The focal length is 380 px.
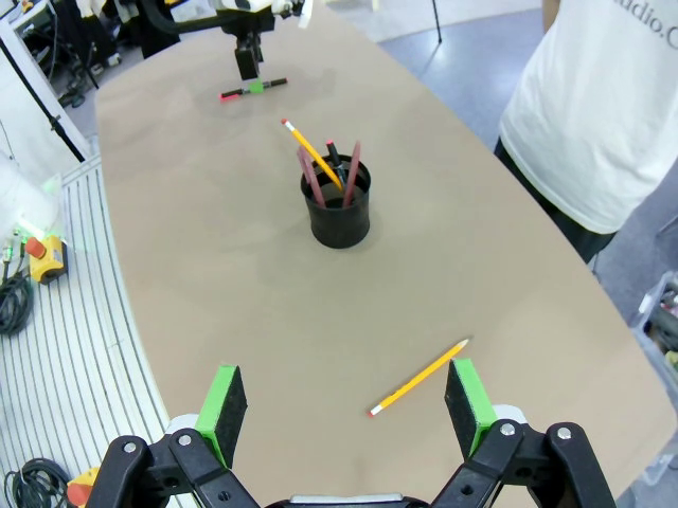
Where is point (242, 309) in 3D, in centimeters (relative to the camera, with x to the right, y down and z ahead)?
(-12.6, 5.9, 49.0)

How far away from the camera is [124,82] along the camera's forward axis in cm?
73.6

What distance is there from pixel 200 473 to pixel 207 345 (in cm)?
41.7

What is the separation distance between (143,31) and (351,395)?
190.3 centimetres

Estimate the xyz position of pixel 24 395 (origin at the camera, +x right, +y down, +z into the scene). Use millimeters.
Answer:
(-654, 273, 575)

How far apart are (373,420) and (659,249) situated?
194.0cm

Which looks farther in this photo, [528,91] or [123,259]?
[528,91]

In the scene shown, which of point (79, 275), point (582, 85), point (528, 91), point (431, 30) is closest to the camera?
point (582, 85)

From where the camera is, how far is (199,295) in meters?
0.501

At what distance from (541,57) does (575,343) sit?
0.492 meters

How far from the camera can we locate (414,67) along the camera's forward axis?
2.085 m

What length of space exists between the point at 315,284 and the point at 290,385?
0.134m

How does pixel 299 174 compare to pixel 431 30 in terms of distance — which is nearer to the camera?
pixel 299 174

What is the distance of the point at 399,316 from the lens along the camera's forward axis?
474 mm

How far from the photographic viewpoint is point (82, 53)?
81.63 inches

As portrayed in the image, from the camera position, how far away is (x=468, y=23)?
2.299 meters

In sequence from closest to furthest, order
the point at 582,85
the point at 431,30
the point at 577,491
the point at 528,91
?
the point at 577,491 < the point at 582,85 < the point at 528,91 < the point at 431,30

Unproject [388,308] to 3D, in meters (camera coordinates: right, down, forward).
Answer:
(0.062, 0.055, 0.479)

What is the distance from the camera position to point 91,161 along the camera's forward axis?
0.819 meters

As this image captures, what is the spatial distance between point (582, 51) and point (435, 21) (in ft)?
6.827

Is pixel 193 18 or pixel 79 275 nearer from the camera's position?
pixel 79 275

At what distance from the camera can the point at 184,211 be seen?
0.563m

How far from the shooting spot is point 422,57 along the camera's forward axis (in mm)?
2122
